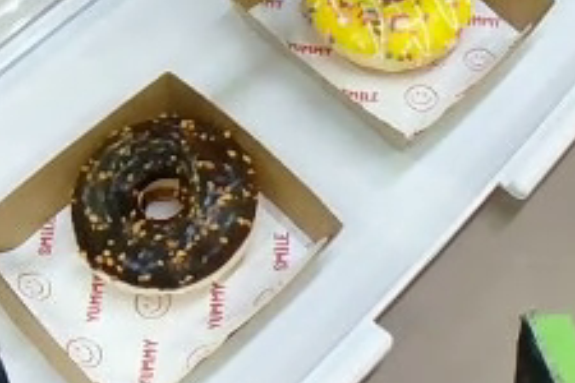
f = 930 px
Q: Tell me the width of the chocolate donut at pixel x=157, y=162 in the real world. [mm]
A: 92
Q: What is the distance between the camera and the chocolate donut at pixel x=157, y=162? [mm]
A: 463
